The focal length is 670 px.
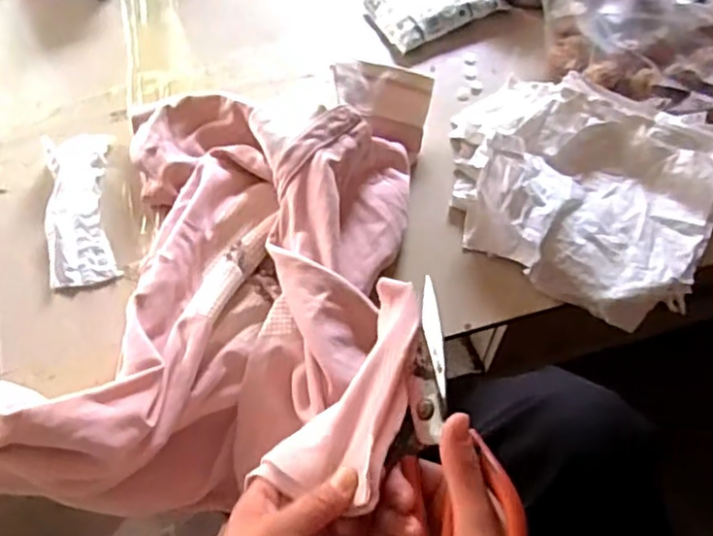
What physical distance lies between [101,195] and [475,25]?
1.446 feet

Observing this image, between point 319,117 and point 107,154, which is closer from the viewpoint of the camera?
point 319,117

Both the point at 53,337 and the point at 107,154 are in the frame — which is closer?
the point at 53,337

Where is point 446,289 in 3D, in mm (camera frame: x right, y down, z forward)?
(82, 21, 614)

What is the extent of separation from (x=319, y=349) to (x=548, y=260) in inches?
8.64

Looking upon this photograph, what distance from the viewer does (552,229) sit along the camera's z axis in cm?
59.6

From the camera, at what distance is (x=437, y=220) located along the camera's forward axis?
25.48 inches

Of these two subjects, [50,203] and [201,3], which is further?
[201,3]

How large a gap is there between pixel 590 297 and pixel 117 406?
40.5 centimetres

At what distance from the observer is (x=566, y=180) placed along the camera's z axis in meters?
0.630

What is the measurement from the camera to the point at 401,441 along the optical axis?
1.330 feet

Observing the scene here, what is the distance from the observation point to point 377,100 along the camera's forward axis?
0.655 metres

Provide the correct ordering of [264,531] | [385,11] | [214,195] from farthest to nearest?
1. [385,11]
2. [214,195]
3. [264,531]

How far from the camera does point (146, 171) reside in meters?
0.649

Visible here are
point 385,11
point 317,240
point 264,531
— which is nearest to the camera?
point 264,531

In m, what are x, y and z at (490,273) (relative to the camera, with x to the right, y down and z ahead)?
(0.120, 0.006, 0.607)

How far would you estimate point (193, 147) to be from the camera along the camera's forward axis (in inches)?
25.84

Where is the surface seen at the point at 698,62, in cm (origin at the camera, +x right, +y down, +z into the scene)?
(34.1, -20.2, 69.8)

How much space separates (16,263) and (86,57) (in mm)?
263

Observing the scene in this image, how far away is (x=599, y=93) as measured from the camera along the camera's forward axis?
652 mm

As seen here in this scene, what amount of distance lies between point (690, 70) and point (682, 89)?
1.31 inches

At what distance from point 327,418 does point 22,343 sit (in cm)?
33.3

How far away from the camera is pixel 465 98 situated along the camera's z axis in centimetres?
71.5
